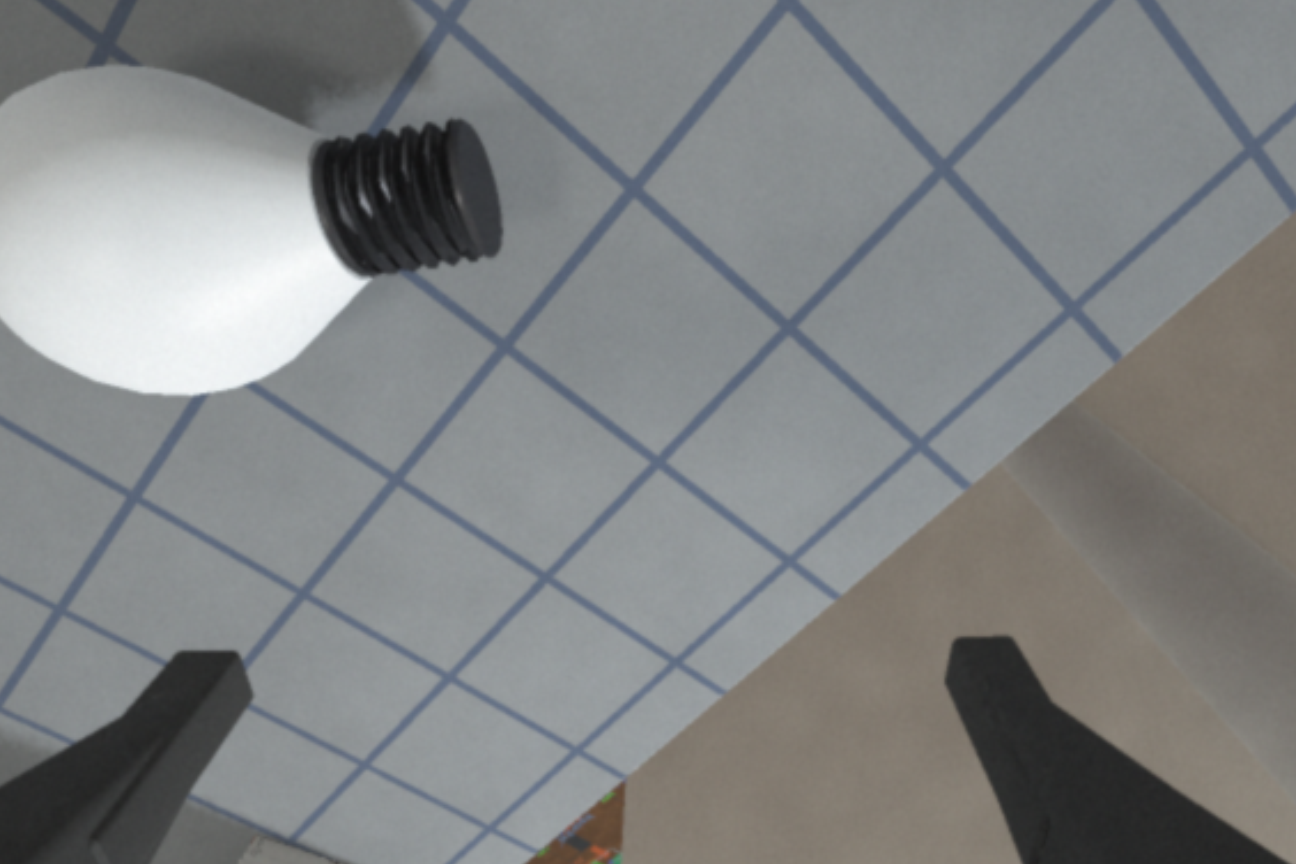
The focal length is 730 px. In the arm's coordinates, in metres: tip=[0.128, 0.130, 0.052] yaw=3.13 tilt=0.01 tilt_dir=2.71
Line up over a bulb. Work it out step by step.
Bulb: at (198, 224)
Where the gripper would land: (634, 375)
Offset right in the image ≈ -0.066 m
Offset up in the image ≈ 0.047 m
Image right, in the arm's axes = (cos(yaw), sin(yaw)) = (cos(3.13), sin(3.13)) = (-1.000, 0.012)
Image up, in the arm's axes = (-sin(yaw), cos(yaw)) = (-0.012, -1.000)
Move = offset right × image right + offset up × image up = -0.066 × (-1.000, 0.012) + 0.047 × (-0.012, -1.000) = (0.065, -0.048) m
Goal = tip + move = (0.128, 0.130) + (0.065, -0.048) = (0.193, 0.082) m
Distance to move = √(0.065² + (-0.048)²) = 0.081 m
Lined up before the move (within 0.02 m)? 0.081 ≥ 0.02, so no
